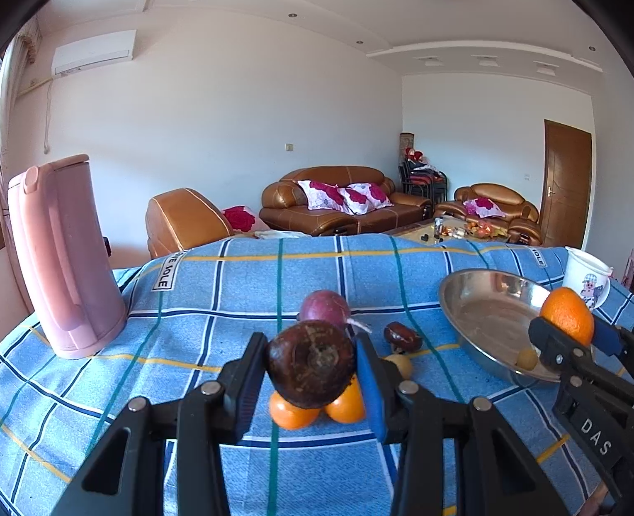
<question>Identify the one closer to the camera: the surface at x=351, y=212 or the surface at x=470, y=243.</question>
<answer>The surface at x=470, y=243</answer>
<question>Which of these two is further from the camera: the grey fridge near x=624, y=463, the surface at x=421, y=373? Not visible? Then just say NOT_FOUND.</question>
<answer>NOT_FOUND</answer>
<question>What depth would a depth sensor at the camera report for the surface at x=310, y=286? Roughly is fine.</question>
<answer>31 centimeters</answer>
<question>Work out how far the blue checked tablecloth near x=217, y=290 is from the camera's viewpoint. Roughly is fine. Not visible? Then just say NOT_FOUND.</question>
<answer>30 centimeters</answer>
